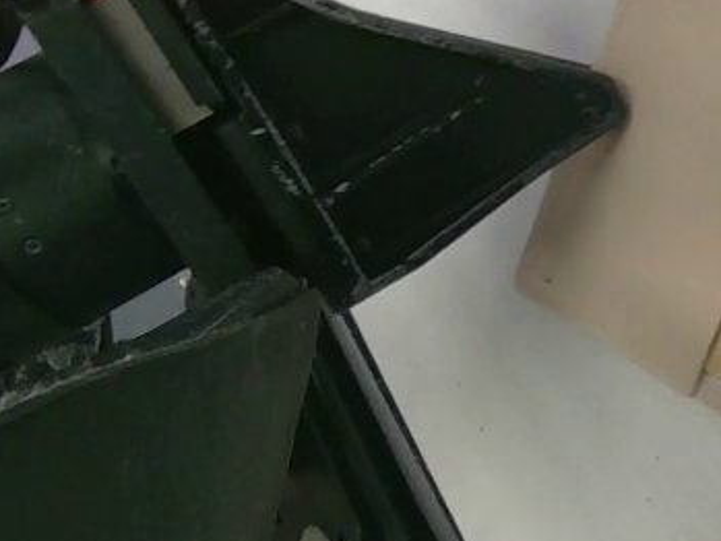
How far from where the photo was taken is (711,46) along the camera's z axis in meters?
0.206

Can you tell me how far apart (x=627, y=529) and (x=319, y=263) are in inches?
4.52

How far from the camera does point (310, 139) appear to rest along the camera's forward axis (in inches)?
7.91

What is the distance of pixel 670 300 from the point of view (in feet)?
0.718

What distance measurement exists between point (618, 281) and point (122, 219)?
125mm

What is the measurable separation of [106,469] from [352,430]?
27.7cm

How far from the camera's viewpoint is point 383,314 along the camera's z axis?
34.8 cm

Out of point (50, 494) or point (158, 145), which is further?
point (158, 145)

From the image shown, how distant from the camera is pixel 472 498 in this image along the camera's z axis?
0.982 feet

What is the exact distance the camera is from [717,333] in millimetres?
206

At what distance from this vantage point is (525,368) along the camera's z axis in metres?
0.274

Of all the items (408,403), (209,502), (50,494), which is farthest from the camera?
(408,403)

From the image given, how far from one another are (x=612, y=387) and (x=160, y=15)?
0.149 m

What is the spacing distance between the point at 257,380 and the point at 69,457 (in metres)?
0.046

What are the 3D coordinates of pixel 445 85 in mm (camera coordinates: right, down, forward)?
(20, -43, 205)

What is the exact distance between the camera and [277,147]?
0.637 feet

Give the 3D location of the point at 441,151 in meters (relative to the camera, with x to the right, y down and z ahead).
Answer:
(0.019, -0.028, 0.208)

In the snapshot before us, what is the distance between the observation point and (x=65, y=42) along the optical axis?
174 mm

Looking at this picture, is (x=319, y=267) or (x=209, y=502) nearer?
(x=209, y=502)

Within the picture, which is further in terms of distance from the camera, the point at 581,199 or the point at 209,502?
the point at 581,199

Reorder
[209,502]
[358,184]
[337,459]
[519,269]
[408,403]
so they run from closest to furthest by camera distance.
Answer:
1. [209,502]
2. [358,184]
3. [519,269]
4. [408,403]
5. [337,459]

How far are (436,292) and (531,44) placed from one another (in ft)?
0.310

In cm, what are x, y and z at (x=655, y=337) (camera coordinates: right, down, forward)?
(7.7, 1.8, 22.4)
